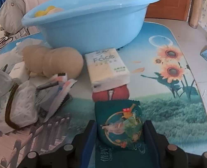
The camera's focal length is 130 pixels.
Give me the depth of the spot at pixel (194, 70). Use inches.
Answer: The spot at pixel (194, 70) sits about 32.7 in away.
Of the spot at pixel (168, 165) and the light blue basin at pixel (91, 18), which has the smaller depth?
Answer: It looks like the spot at pixel (168, 165) is nearer.
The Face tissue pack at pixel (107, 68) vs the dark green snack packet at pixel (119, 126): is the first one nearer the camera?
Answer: no
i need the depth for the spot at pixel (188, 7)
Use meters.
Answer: The spot at pixel (188, 7) sits about 1.214 m away.
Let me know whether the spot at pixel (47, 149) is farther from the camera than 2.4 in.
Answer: yes
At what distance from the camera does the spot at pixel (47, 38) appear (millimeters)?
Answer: Close to 179 mm.
